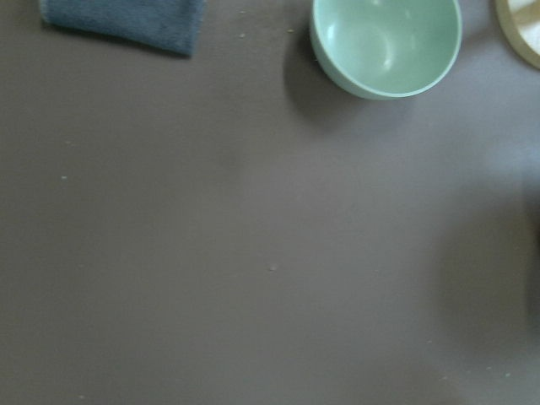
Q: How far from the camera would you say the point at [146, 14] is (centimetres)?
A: ~32.3cm
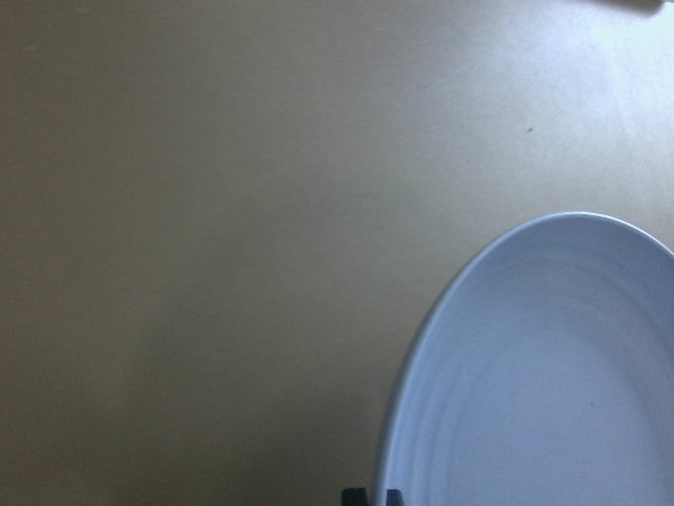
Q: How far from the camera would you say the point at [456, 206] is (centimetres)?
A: ~27.3cm
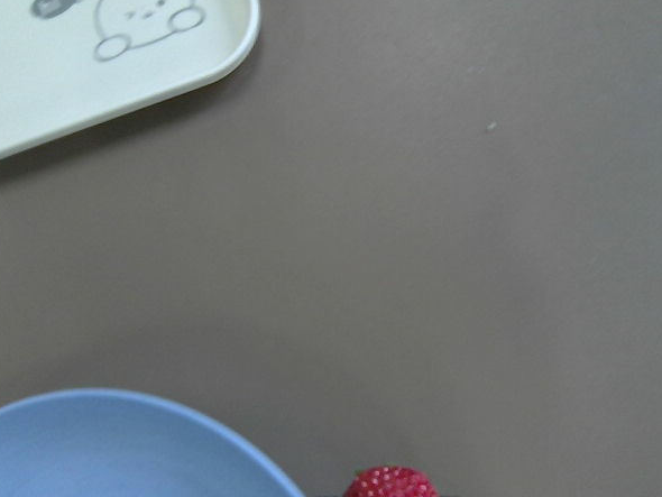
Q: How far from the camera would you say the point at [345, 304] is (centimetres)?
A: ~23.0cm
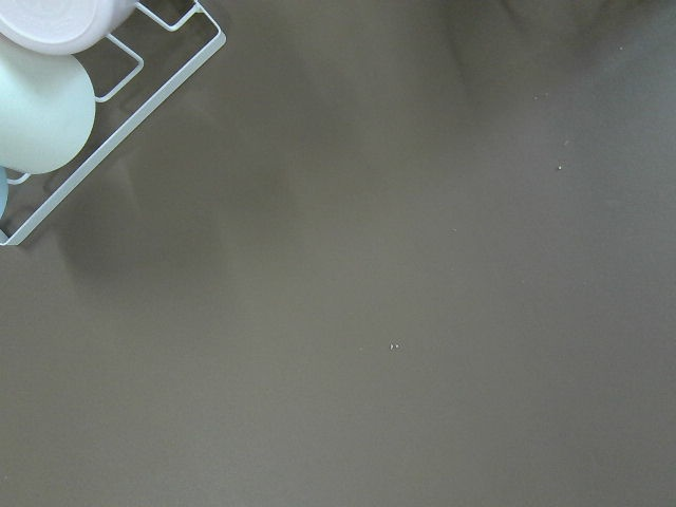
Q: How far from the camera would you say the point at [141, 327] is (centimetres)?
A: ~37.5cm
